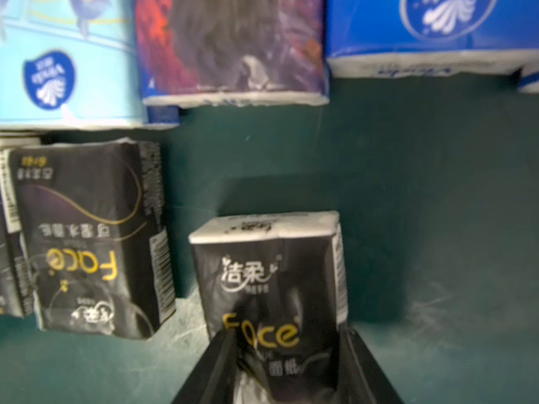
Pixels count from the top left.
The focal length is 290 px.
Input: If the end effector should aim straight at the blue-white pack at (439, 8), what in-plane move is needed? Give it in centimetres.
Output: 3.5 centimeters to the right and 9.3 centimeters up
Input: If the end effector should aim straight at the black pack at (88, 188), what in-plane move is needed? Give it in centimetres.
Output: 5.9 centimeters to the left and 4.8 centimeters up
Input: Estimate how much forward motion is left before the fingertips come level with the black pack at (88, 188). Give it in centimetres.
Output: 1.7 centimeters
Input: how much further forward from the jaw tips to the blue-white pack at (439, 8)
Give it in centimetres.
Output: 1.0 centimeters
